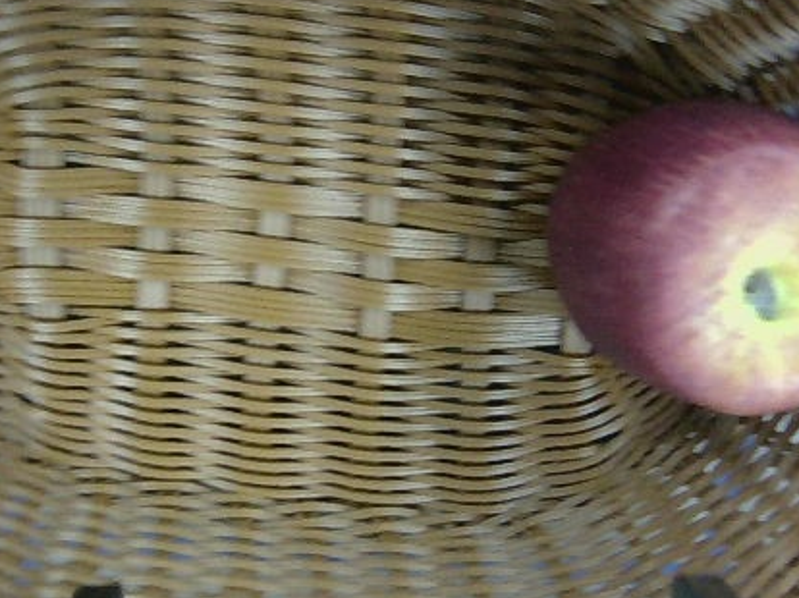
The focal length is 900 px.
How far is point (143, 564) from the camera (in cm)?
27.2
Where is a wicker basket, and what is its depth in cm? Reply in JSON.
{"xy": [139, 143], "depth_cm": 25.5}
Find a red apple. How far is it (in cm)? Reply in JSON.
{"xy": [728, 244], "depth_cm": 19.9}
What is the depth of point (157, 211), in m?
0.259
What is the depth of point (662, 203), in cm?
20.5
